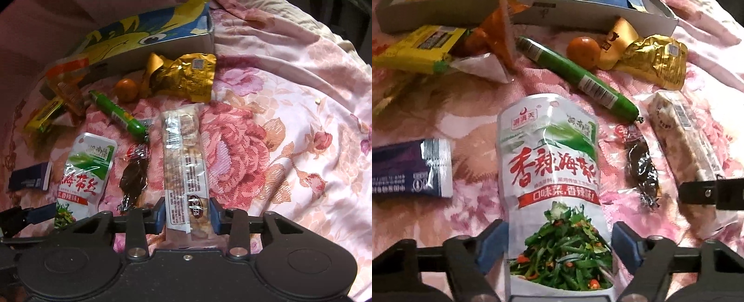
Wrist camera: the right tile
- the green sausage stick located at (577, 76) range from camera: 22.8 cm
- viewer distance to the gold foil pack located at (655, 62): 26.3 cm
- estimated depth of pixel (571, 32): 27.3 cm
